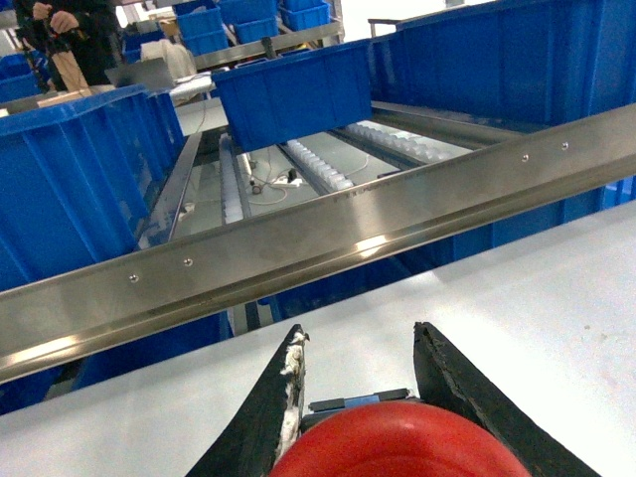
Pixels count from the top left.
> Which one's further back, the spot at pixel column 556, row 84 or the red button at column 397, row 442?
the spot at pixel column 556, row 84
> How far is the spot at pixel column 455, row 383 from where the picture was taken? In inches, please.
3.0in
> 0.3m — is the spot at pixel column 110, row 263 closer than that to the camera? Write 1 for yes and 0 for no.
0
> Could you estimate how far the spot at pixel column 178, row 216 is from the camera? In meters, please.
0.481m
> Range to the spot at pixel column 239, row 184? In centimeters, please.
68.3cm
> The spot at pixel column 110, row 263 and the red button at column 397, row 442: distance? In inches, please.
15.3in
